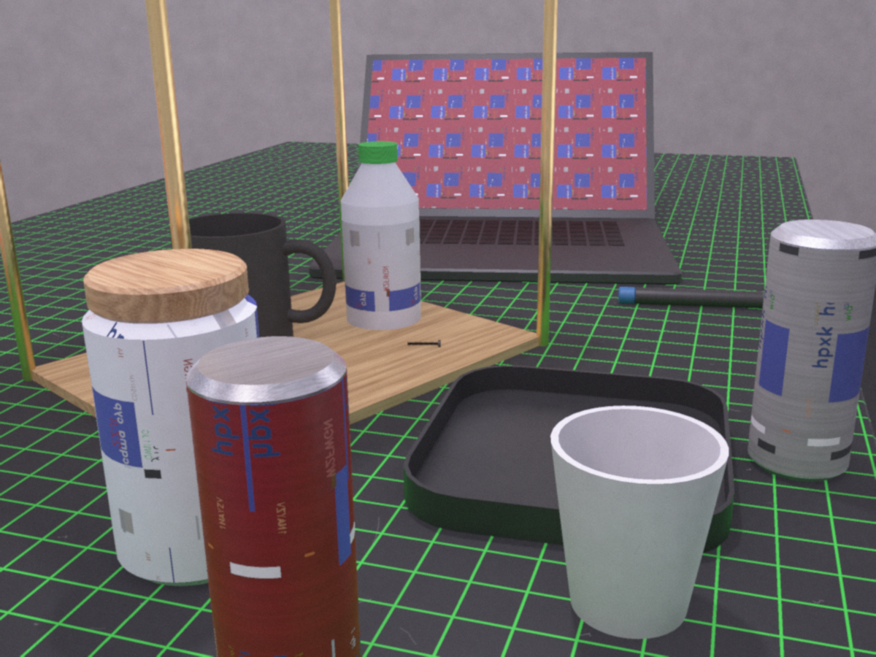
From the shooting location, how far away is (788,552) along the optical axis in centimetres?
43.2

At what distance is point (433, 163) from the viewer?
3.639 ft

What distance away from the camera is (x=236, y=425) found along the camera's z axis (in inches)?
11.28

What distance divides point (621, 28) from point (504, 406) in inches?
120.71

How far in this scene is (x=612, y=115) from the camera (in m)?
1.102

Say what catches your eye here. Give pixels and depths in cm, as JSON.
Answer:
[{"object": "jar", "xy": [148, 396], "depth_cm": 37.7}, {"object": "can", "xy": [812, 347], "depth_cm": 46.8}]

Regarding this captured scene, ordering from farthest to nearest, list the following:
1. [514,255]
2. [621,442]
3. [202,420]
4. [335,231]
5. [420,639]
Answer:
[335,231]
[514,255]
[621,442]
[420,639]
[202,420]

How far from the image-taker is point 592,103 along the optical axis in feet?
3.639

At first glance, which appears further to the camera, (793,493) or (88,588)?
(793,493)

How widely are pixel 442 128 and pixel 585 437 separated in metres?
0.779

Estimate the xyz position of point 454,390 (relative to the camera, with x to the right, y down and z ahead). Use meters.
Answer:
(0.010, 0.039, 0.579)

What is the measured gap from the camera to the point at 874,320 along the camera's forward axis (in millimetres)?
3339

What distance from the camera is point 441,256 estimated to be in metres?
0.912

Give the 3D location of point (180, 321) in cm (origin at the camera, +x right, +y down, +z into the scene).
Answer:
(-10.5, -0.3, 37.4)

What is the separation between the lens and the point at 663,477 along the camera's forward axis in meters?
0.403

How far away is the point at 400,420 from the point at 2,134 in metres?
2.933

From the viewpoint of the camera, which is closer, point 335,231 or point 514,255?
point 514,255

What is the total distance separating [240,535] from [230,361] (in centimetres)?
5.7
